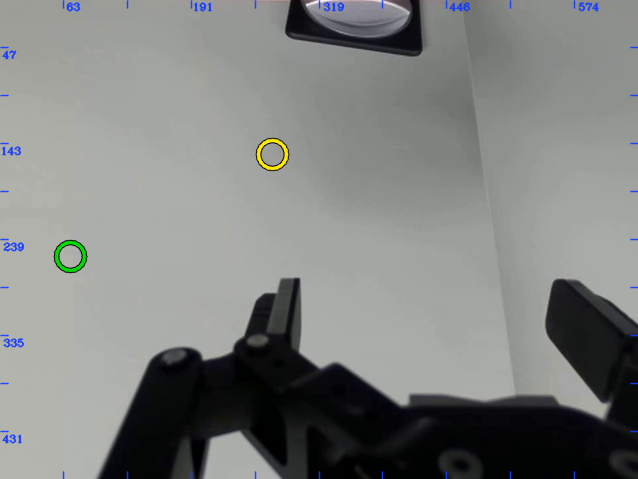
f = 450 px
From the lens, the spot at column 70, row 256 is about 24.8 centimetres away.
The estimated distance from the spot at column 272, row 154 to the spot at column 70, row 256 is 12.3 centimetres.
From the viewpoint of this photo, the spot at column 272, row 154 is 27.2 centimetres away.
